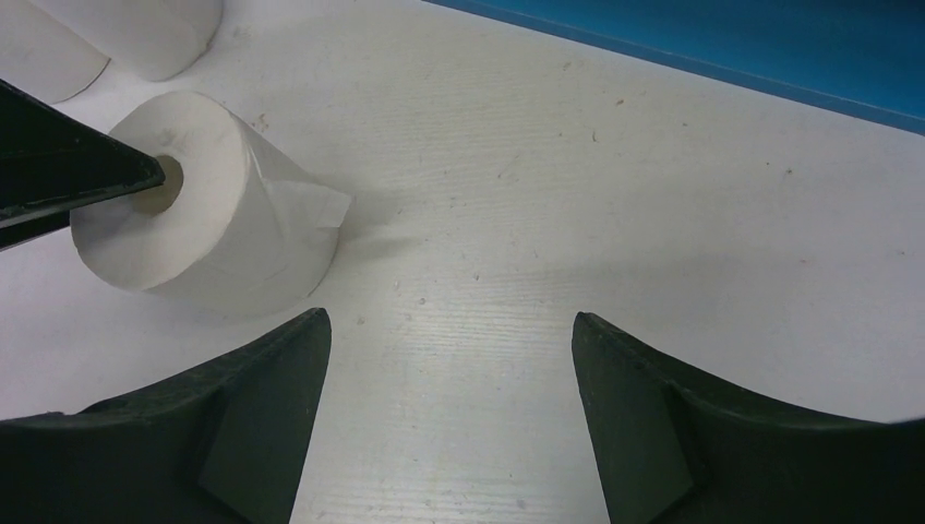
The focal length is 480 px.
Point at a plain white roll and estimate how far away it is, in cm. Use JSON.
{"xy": [152, 33], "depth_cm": 37.0}
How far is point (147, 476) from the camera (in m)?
0.062
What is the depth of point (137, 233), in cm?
24.1
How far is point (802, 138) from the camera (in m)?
0.273
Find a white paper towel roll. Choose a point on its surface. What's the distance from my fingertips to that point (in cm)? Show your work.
Where the fingertips would meet: pixel (449, 319), depth ≈ 14.9 cm
White paper towel roll: pixel (229, 251), depth ≈ 23.9 cm
Forward = object depth − fingertip depth = 23.9 − 14.9 = 9.0 cm
Right of the fingertips ≈ -11.3 cm
Down from the fingertips ≈ -2.3 cm
Straight-line distance = √(forward² + right² + down²) = √(9.0² + (-11.3)² + (-2.3)²) = 14.6 cm
